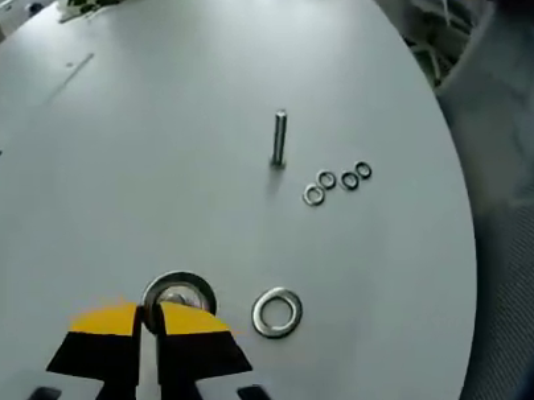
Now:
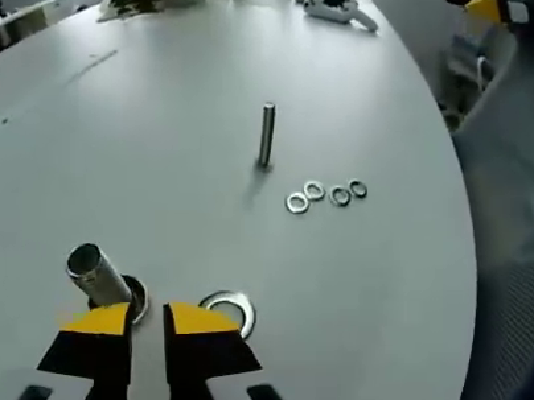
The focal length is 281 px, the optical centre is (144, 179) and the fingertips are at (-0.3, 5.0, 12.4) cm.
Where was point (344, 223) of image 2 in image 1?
[357, 208]
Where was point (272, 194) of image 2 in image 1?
[290, 189]
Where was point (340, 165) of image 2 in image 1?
[342, 148]
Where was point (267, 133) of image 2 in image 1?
[280, 136]
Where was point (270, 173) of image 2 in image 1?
[284, 169]
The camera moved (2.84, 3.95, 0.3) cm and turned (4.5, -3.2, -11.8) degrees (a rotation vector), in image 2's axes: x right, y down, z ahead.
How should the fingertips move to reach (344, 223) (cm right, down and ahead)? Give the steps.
Same point in image 1: (357, 208)
Lens distortion: too large to triangulate
Depth by eye ≈ 16.6 cm
Right of the camera ≈ 14.7 cm
Down from the camera ≈ 3.2 cm
From the fingertips = (right, down, depth) - fingertips = (14.7, 3.2, 16.6) - (-0.3, 5.0, 12.4) = (15.0, -1.8, 4.2) cm
Would the fingertips close on that exact spot? no
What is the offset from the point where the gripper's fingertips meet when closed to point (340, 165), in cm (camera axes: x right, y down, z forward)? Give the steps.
Same point in image 1: (342, 148)
Lens distortion: too large to triangulate
Depth by eye ≈ 20.3 cm
Right of the camera ≈ 17.3 cm
Down from the camera ≈ -1.2 cm
From the fingertips = (right, down, depth) - fingertips = (17.3, -1.2, 20.3) - (-0.3, 5.0, 12.4) = (17.6, -6.2, 7.9) cm
Would the fingertips close on that exact spot? no
